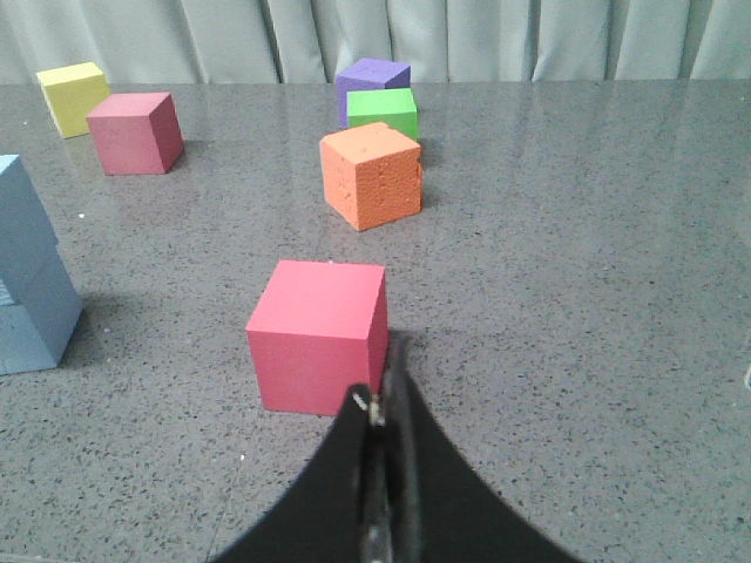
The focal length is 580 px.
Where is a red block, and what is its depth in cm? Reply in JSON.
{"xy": [317, 329], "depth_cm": 28.3}
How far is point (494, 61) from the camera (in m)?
0.730
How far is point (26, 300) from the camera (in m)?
0.328
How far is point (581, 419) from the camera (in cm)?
30.5
